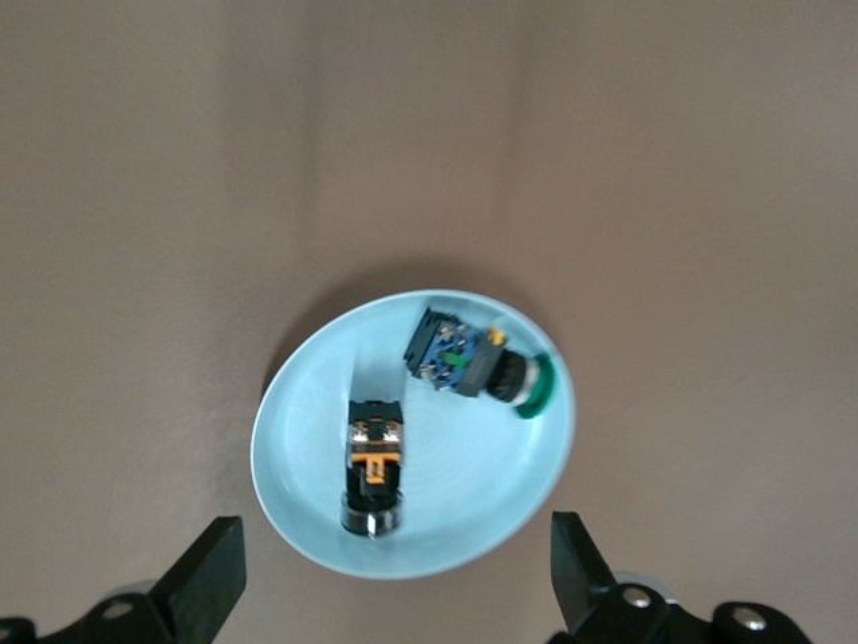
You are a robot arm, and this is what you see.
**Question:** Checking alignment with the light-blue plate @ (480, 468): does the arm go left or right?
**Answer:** Right, as far as I can tell.

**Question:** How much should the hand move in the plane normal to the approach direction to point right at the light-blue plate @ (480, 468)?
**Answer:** The gripper should go 0.040 meters right and 0.043 meters down.

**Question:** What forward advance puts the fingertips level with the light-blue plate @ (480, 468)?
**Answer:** Around 0.167 meters forward.

